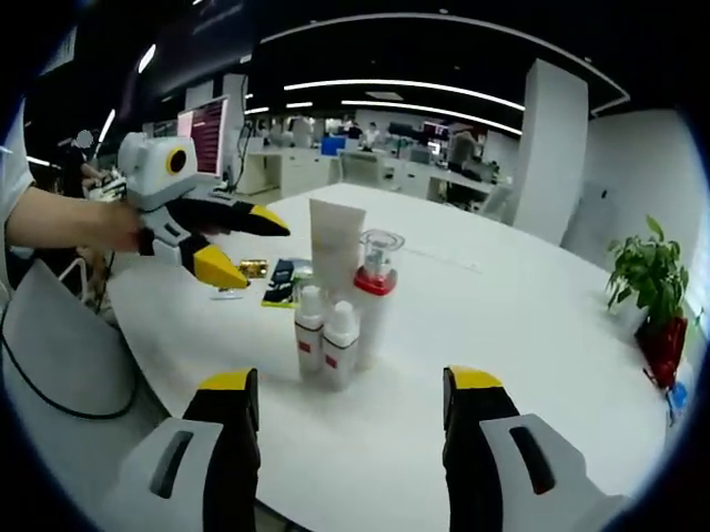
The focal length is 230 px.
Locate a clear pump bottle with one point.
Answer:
(377, 289)

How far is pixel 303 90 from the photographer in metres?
4.676

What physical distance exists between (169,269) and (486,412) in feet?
1.889

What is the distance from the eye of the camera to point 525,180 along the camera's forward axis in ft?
6.427

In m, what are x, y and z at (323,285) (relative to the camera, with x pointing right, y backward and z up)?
(-0.030, -0.256, -0.020)

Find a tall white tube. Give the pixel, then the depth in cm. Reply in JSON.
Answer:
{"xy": [336, 248], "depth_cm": 23.2}

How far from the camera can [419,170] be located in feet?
7.410

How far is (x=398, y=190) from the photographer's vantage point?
7.431 ft

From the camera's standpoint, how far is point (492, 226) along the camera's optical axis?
88.1cm

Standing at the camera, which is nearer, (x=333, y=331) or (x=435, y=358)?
(x=333, y=331)

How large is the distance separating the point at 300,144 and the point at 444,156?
3.149 meters

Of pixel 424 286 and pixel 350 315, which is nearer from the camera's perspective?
pixel 350 315

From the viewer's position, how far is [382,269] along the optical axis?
216 millimetres

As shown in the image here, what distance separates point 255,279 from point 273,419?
274mm

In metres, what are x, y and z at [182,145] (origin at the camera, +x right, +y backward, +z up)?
(-0.157, -0.156, 0.114)

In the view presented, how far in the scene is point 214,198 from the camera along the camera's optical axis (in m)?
0.213

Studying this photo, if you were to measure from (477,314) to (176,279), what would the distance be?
1.947ft

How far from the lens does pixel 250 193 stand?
11.354 feet

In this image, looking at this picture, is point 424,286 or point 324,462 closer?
point 324,462
